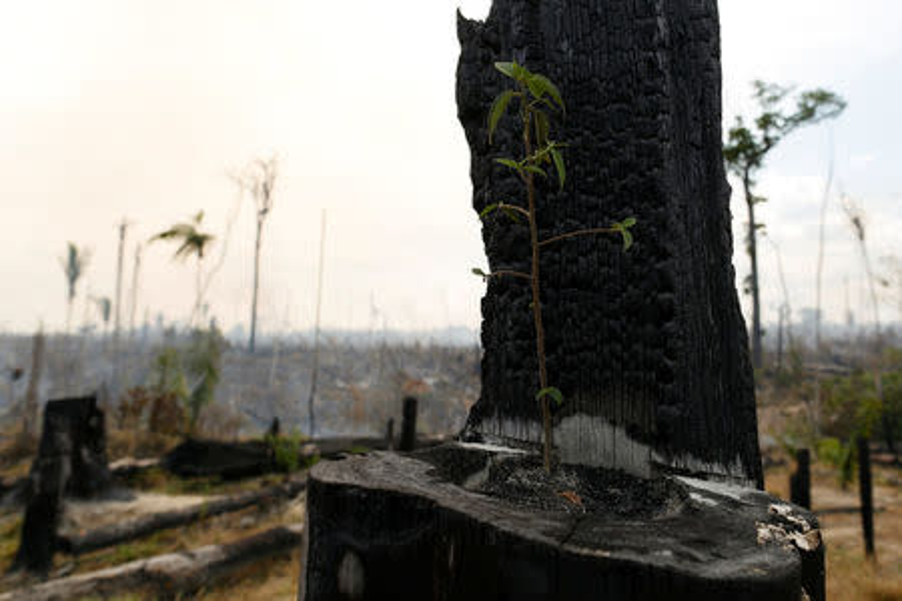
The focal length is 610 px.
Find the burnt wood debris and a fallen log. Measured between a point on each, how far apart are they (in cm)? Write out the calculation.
Burnt wood debris: at (63, 475), depth ≈ 367.7 cm
Fallen log: at (173, 517), depth ≈ 399.1 cm
Gap in the image plane ≈ 64.2 cm
Depth gap = 399.1 - 367.7 = 31.4 cm
Straight-line distance = sqrt(gap in the image plane^2 + depth gap^2) = sqrt(64.2^2 + 31.4^2) = 71.5 cm
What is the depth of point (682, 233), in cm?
136.4
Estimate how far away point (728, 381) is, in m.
1.385
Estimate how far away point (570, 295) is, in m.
1.416
